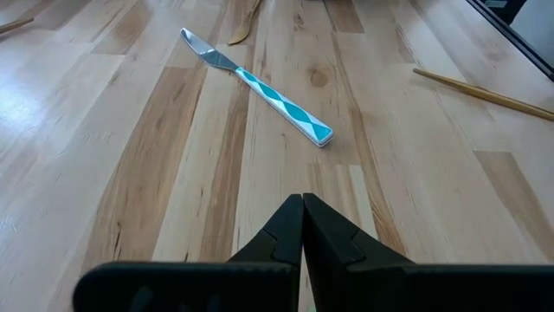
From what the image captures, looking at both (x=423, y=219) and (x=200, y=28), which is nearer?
(x=423, y=219)

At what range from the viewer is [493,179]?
0.672ft

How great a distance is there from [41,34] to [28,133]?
16.7 cm

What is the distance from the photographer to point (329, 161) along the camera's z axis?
210 mm

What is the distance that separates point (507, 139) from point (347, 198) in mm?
158

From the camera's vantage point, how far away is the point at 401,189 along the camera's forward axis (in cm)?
19.6

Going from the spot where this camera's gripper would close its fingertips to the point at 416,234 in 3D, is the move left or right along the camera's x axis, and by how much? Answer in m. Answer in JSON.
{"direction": "right", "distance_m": 0.076}

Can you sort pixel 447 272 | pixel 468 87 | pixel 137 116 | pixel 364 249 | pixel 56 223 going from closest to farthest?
1. pixel 447 272
2. pixel 364 249
3. pixel 56 223
4. pixel 137 116
5. pixel 468 87

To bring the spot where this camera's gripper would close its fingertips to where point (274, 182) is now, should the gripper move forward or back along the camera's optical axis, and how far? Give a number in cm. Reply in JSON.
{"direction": "forward", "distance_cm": 8.6}

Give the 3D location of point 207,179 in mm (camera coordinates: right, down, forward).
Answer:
(-49, 15, 194)

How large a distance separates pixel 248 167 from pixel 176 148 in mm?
58

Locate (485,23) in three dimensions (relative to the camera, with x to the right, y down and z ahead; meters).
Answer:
(0.279, -0.182, 0.375)

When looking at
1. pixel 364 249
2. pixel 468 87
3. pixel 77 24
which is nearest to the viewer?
pixel 364 249

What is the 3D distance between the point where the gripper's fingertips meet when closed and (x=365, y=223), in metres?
0.085

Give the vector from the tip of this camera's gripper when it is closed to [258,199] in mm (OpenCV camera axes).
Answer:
(-24, 8, 76)

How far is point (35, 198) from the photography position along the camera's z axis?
178 millimetres

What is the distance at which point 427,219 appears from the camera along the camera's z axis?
182 millimetres

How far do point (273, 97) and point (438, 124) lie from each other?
14.5cm

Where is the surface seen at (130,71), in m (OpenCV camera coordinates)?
(-0.145, -0.085, 0.272)

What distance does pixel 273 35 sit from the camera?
0.331 meters

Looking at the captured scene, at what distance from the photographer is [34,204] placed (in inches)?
6.91

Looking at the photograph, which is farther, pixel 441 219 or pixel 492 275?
pixel 441 219

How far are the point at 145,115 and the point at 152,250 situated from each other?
0.120 metres

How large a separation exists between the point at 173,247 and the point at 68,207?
7.5 centimetres

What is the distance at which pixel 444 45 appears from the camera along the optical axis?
1.089ft

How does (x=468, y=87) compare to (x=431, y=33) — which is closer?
(x=468, y=87)

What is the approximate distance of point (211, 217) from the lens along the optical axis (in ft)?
0.577
